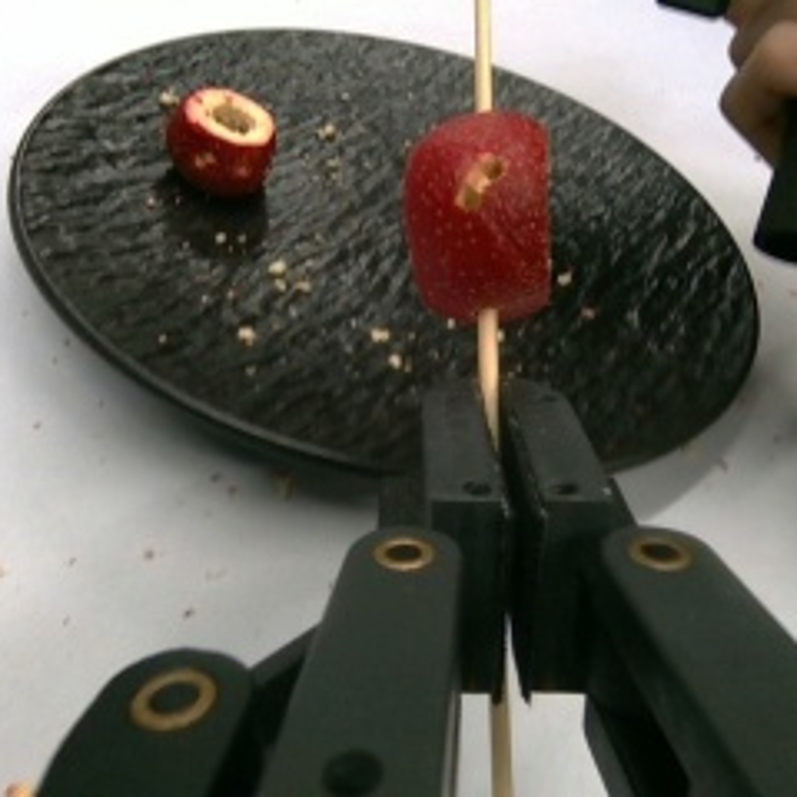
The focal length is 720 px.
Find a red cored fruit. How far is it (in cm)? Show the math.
Location: (220, 131)
Opposite edges: (171, 125), (269, 158)
Span in pixels = √((269 - 171)² + (158 - 125)²) = 103 px
Physical span ≈ 2.7 cm
Depth = focal length · physical span / span in pixels = 720 · 2.7 / 103 = 18.9 cm
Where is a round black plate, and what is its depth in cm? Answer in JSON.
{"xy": [174, 270], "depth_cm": 17.7}
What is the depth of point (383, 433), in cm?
15.0
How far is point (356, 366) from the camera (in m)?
0.170
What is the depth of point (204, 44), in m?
0.245
